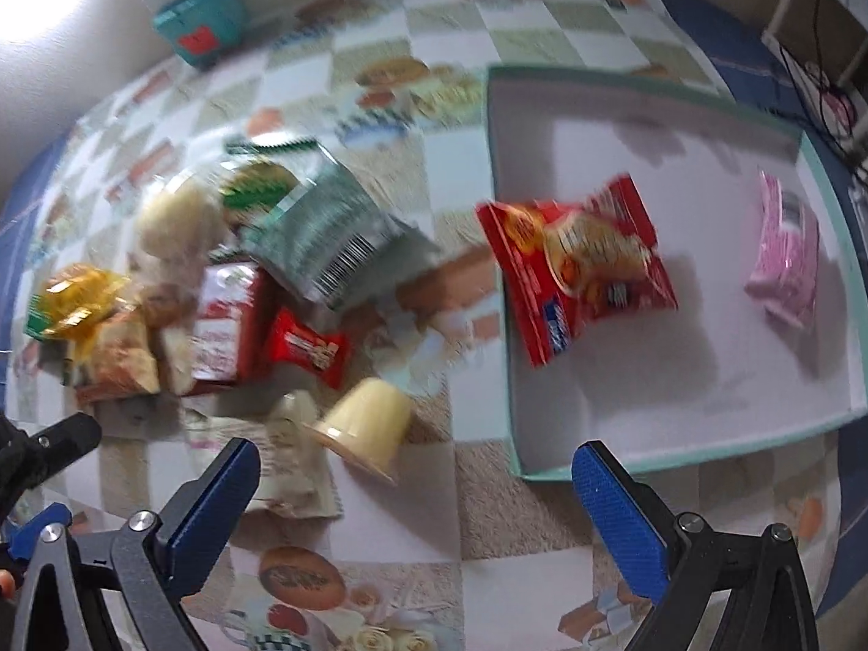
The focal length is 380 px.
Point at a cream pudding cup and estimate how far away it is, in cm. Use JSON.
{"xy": [367, 426], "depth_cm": 15.3}
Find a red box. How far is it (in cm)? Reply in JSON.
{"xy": [226, 322], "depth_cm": 17.9}
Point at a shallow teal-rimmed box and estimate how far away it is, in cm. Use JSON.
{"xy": [535, 451], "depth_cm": 16.6}
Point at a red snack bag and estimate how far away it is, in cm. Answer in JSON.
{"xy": [578, 267], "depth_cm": 14.1}
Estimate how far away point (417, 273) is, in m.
0.20
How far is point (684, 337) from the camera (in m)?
0.17
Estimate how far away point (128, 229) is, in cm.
24.8
